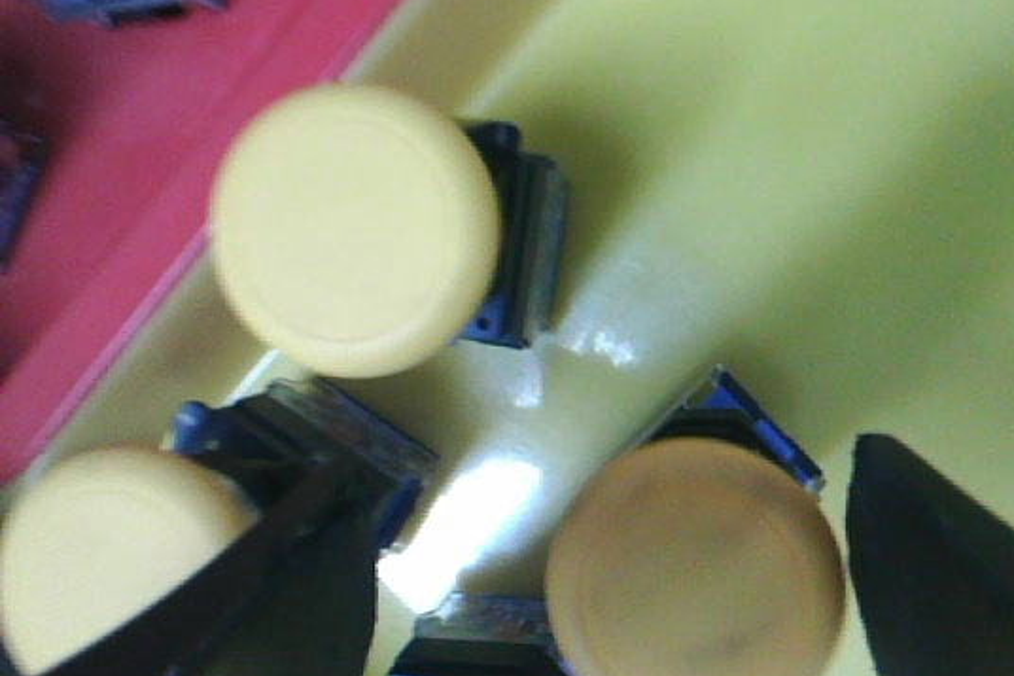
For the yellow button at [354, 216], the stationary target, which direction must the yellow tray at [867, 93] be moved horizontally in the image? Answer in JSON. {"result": "left"}
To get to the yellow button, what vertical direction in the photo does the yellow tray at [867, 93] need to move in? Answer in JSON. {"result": "down"}
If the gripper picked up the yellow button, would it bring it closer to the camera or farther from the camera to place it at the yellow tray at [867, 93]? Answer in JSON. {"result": "farther"}
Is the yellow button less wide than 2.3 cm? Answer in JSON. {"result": false}
